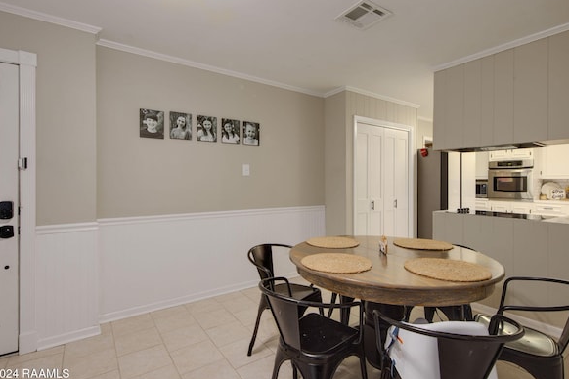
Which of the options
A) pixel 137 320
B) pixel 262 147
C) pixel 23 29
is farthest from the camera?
pixel 262 147

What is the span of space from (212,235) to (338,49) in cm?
236

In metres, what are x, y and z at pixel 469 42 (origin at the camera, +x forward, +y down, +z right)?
(2.64, -1.34, 1.69)

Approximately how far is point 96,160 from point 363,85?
3.12 meters

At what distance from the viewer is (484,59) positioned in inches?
112

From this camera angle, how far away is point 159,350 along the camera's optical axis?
234cm

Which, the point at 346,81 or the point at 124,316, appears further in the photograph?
the point at 346,81

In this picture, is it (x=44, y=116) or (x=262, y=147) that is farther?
(x=262, y=147)

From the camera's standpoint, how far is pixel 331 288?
162cm

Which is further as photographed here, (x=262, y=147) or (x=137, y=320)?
(x=262, y=147)

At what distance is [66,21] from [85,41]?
0.54 feet

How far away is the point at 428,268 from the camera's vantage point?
1.62m

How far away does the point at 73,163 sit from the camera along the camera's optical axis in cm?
246

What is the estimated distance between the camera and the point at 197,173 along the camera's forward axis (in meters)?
3.26

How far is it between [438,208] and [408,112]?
1.55 metres

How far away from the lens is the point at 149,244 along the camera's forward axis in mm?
3023

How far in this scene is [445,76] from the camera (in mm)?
3159

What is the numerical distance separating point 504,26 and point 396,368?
8.85 feet

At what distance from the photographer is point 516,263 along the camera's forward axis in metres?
2.64

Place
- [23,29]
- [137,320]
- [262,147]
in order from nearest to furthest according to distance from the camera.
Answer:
[23,29] → [137,320] → [262,147]

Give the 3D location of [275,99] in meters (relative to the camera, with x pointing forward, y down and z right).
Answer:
(3.82, -1.16, -0.11)

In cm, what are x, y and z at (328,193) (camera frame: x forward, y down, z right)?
(422, 6, 62)

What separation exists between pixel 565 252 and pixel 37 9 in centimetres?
450
